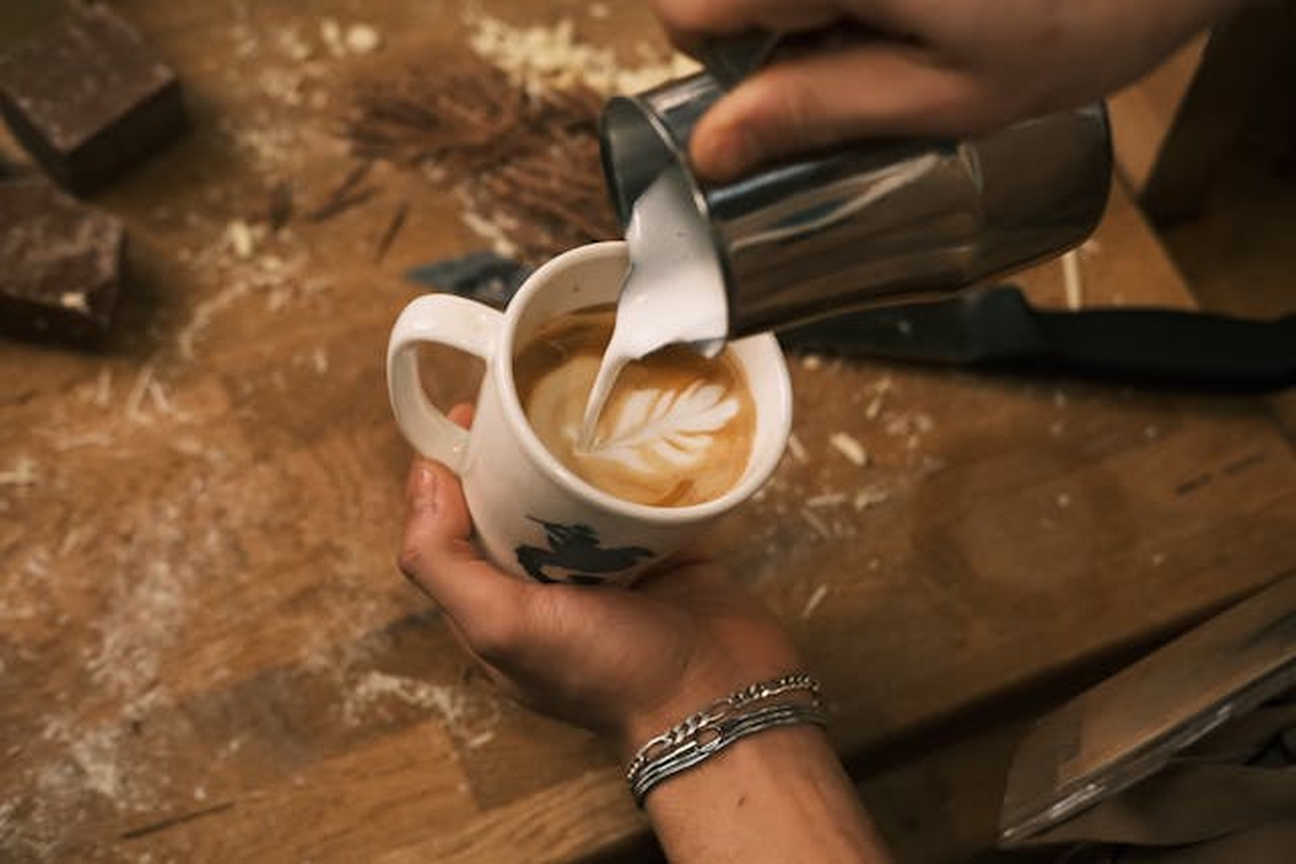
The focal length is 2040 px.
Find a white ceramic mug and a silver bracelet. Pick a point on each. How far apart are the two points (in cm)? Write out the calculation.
White ceramic mug: pixel (517, 460), depth ≈ 50.4 cm
Silver bracelet: pixel (721, 729), depth ≈ 55.3 cm
Difference across the image ≈ 9.0 cm
Depth difference = 55.3 - 50.4 = 4.9 cm
Straight-line distance = √(difference across the image² + depth difference²) = √(9.0² + 4.9²) = 10.2 cm
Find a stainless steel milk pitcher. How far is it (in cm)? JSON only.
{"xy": [869, 207], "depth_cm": 43.9}
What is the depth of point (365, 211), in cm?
68.2
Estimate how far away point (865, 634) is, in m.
0.629
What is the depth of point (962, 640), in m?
0.630
